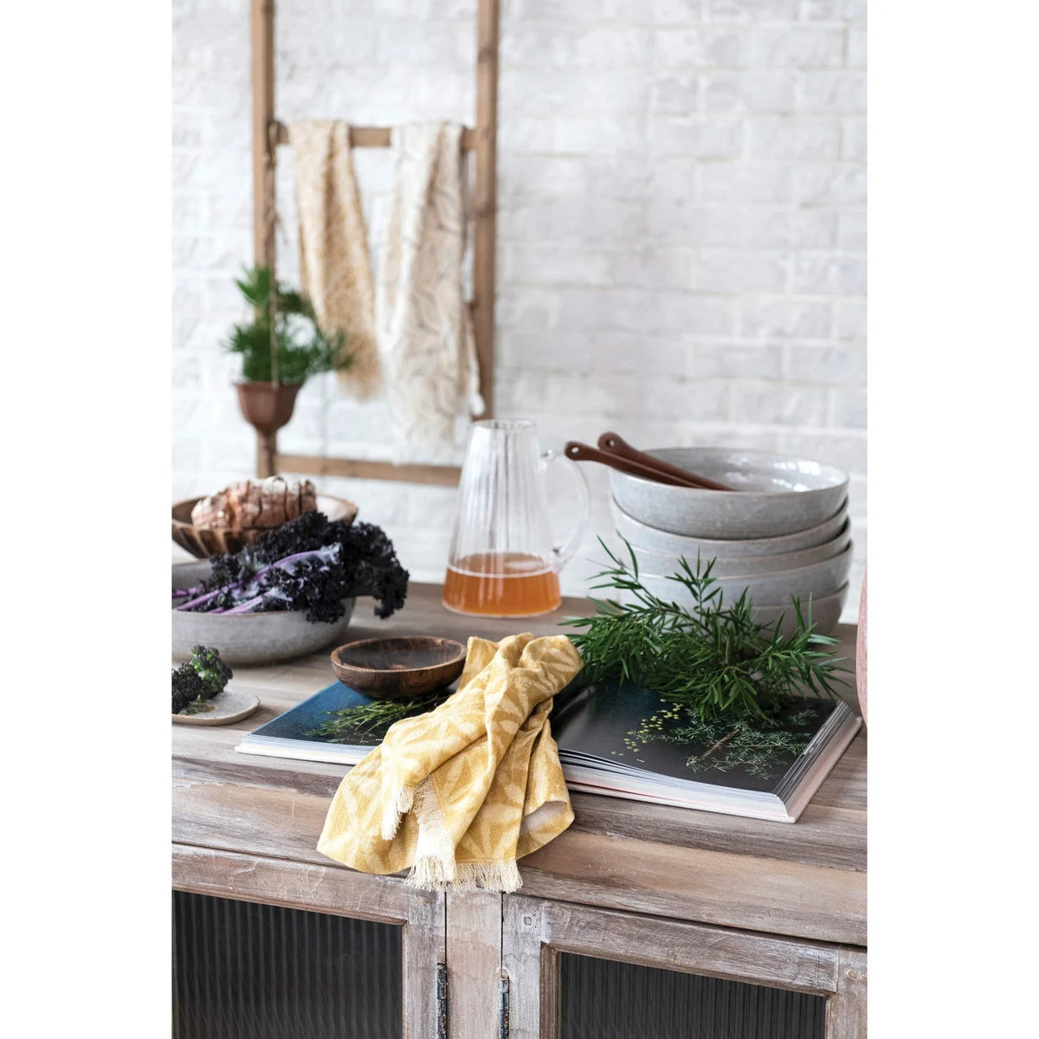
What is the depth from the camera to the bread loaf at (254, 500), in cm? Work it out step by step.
Edges: (191, 514), (316, 495)
Actual span across the view: about 13.6 cm
Apparent span = sqrt((316 - 191)^2 + (514 - 495)^2) = 126 px
Focal length: about 1120 px
Distance = focal length * actual span / apparent span = 1120 * 13.6 / 126 = 120.9 cm
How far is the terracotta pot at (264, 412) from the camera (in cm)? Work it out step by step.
Edges: (235, 387), (300, 387)
Actual span across the view: about 13.1 cm
Apparent span = 300 - 235 = 65 px
Distance = focal length * actual span / apparent span = 1120 * 13.1 / 65 = 225.7 cm
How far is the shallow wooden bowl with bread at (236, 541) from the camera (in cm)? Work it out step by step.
Edges: (170, 523), (357, 517)
Actual span across the view: about 19.9 cm
Apparent span = sqrt((357 - 170)^2 + (523 - 517)^2) = 187 px
Distance = focal length * actual span / apparent span = 1120 * 19.9 / 187 = 119.2 cm
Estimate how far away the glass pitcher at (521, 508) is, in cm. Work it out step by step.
Edges: (529, 421), (498, 617)
Actual span across the view: about 20.8 cm
Apparent span = sqrt((529 - 498)^2 + (617 - 421)^2) = 198 px
Distance = focal length * actual span / apparent span = 1120 * 20.8 / 198 = 117.7 cm
